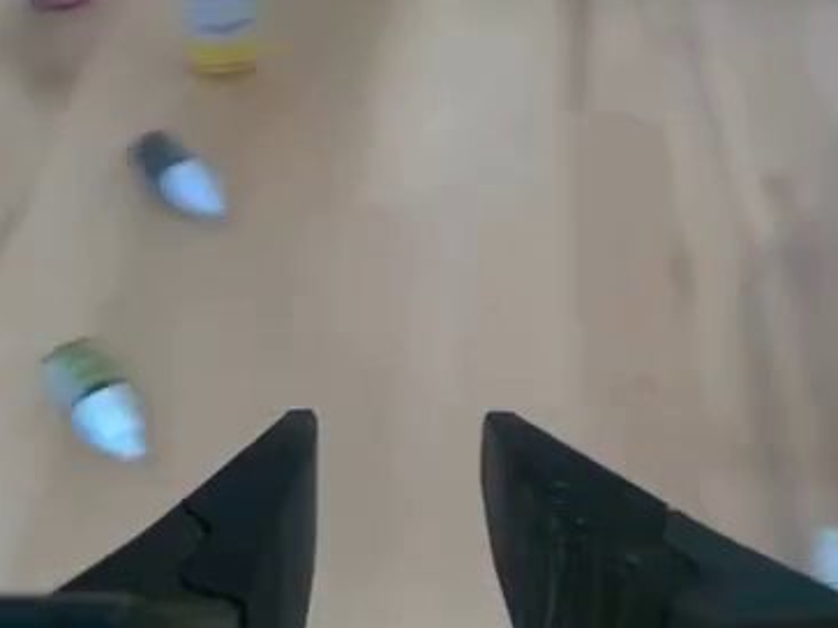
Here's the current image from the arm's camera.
The white cap at pixel (107,412) sits 10 in from the camera.
